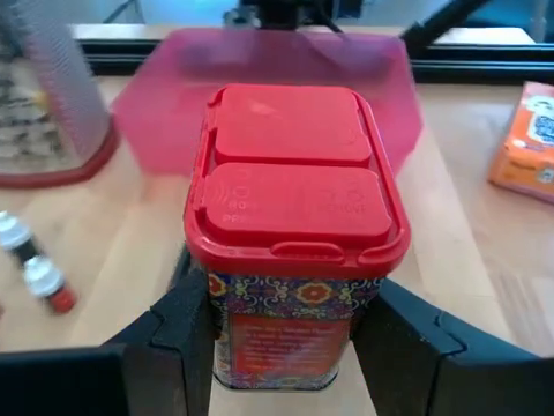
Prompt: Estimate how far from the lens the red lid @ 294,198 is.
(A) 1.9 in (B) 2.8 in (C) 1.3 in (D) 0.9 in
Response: B

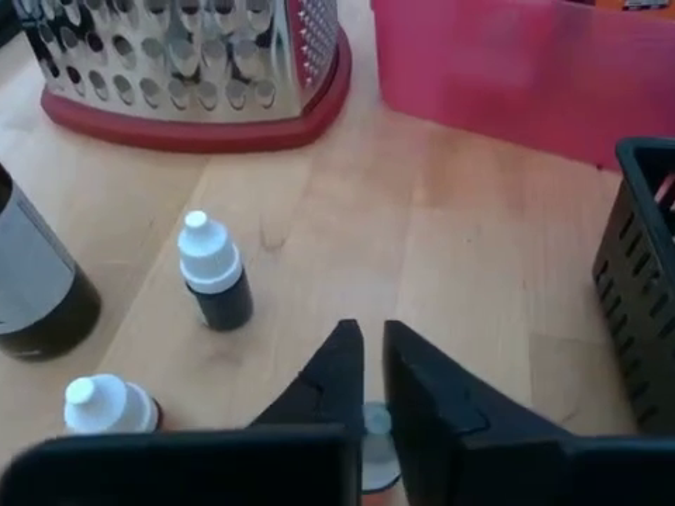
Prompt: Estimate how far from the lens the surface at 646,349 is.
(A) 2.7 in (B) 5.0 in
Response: B

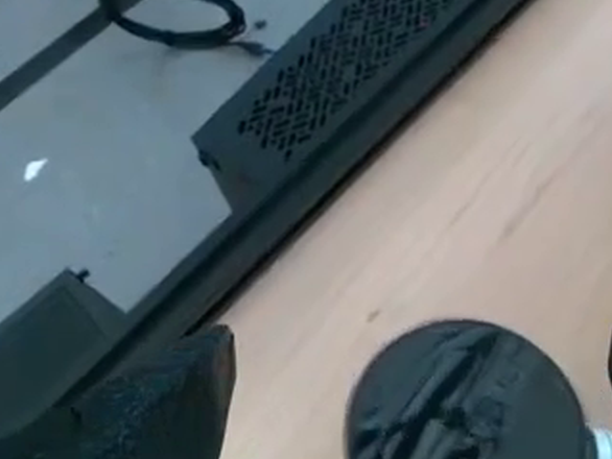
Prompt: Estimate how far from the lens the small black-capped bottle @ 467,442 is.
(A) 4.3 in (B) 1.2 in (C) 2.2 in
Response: A

